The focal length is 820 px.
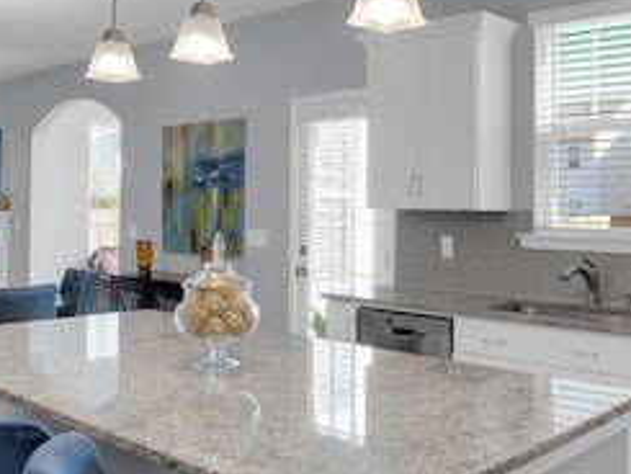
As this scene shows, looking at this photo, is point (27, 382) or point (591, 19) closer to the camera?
point (27, 382)

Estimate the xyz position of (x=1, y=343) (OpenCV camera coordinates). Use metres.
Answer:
(-0.99, 0.33, 2.70)

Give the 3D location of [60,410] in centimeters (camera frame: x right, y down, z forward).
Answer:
(-57, 39, 192)

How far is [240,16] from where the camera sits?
585cm

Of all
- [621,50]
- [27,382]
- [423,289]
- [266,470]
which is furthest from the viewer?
[423,289]

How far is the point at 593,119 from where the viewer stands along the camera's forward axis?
3.87 metres

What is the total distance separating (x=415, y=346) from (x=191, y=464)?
2449 mm

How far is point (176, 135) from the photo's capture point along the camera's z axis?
21.3 feet

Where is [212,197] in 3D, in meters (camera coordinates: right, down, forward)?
(-0.74, -0.30, 6.14)

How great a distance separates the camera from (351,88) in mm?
5072

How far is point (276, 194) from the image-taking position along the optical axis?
5.62 m

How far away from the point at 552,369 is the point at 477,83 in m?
1.46

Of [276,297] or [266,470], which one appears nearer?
[266,470]

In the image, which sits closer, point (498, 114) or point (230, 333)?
point (230, 333)

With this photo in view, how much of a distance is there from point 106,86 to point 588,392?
6.11 metres

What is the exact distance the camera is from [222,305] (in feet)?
7.43

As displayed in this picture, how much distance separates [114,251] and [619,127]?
6.49 meters

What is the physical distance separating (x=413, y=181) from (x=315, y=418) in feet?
8.52

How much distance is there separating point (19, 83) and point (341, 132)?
15.5ft

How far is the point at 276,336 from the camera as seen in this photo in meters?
2.93

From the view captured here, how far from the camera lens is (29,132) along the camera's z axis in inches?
328

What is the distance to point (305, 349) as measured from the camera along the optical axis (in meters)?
2.66

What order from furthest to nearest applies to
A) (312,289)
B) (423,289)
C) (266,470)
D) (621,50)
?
1. (312,289)
2. (423,289)
3. (621,50)
4. (266,470)
